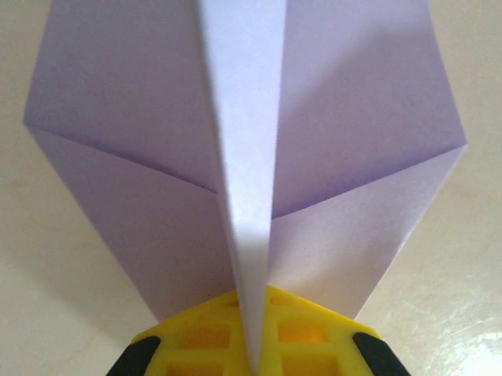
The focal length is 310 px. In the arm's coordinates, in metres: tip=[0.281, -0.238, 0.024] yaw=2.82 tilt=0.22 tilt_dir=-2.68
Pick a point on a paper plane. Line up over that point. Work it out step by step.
Paper plane: at (141, 141)
Where the gripper would land: (252, 286)
Offset right in the image ≈ -0.029 m
Offset up in the image ≈ 0.049 m
Image right, in the arm's axes = (cos(yaw), sin(yaw)) = (cos(2.82), sin(2.82)) = (-0.949, 0.316)
Image up, in the arm's axes = (-sin(yaw), cos(yaw)) = (-0.316, -0.949)
Move = offset right × image right + offset up × image up = -0.029 × (-0.949, 0.316) + 0.049 × (-0.316, -0.949) = (0.012, -0.056) m
New position = tip + move = (0.281, -0.238) + (0.012, -0.056) = (0.293, -0.294) m
Length of the move = √(0.012² + (-0.056)²) = 0.057 m
Lined up before moving (within 0.02 m)? 0.057 ≥ 0.02, so no
